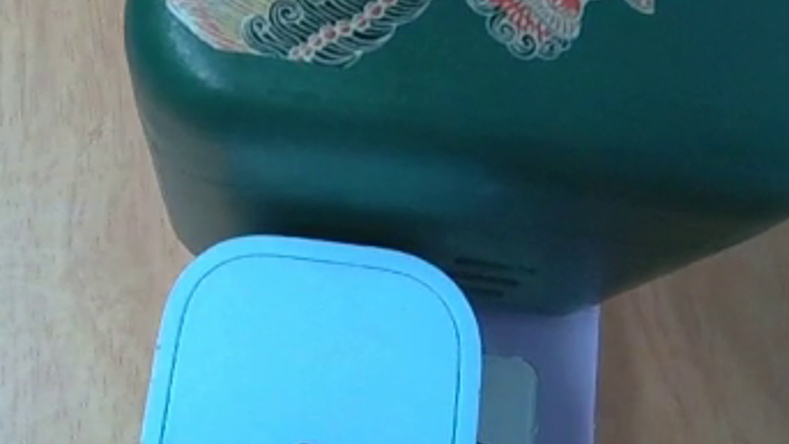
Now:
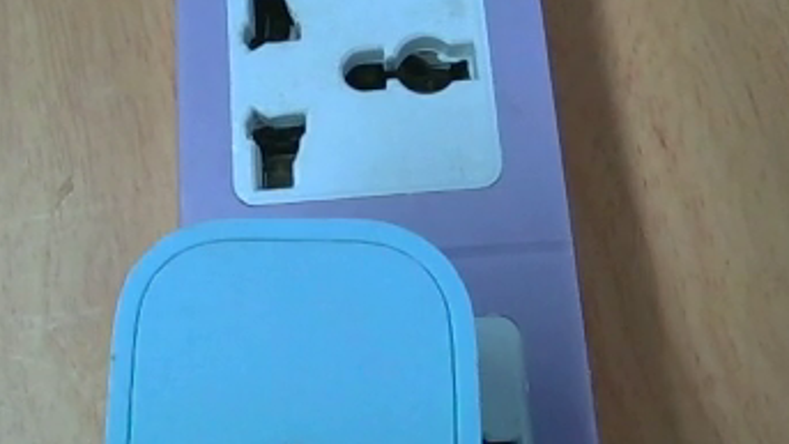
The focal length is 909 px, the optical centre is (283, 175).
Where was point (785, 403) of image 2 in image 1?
[739, 376]
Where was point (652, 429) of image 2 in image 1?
[623, 391]
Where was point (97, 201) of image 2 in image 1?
[125, 147]
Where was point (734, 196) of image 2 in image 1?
hidden
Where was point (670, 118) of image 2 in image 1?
hidden
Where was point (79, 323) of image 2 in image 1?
[100, 259]
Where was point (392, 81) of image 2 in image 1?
moved
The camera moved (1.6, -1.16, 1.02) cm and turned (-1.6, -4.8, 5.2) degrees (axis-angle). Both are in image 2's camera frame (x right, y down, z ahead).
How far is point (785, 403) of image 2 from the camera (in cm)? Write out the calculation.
Same point in image 1: (739, 376)
Lens distortion: small
Corrected for the turn = (739, 376) rotated by (1.6, 4.8, -5.2) degrees = (852, 311)
Shift in y = 311 - 403 = -92 px
Pixels from centre = 311 - 175 = 136 px
Depth = (focal length * move down - pixels from centre * move ahead) / shift = (909 * (-1.16) - 136 * 1.02) / (-92) = (-1054.44 - 138.72) / (-92) = -1193.16 / (-92) = 13.0 cm
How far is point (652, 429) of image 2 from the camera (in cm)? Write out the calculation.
Same point in image 1: (623, 391)
Lens distortion: small
Corrected for the turn = (623, 391) rotated by (1.6, 4.8, -5.2) degrees = (728, 336)
Shift in y = 336 - 429 = -93 px
Pixels from centre = 336 - 175 = 161 px
Depth = (focal length * move down - pixels from centre * move ahead) / shift = (909 * (-1.16) - 161 * 1.02) / (-93) = (-1054.44 - 164.22) / (-93) = -1218.66 / (-93) = 13.1 cm
